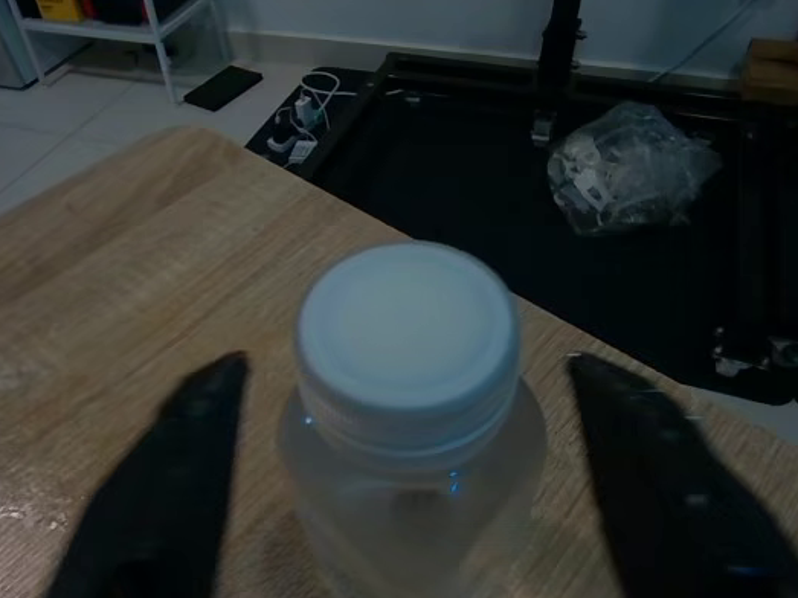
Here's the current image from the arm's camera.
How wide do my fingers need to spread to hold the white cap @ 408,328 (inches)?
1.3 in.
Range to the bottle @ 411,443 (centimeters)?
8.9 cm.
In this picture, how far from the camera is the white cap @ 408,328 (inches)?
3.7 in.
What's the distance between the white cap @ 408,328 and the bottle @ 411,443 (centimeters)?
1.7 cm.
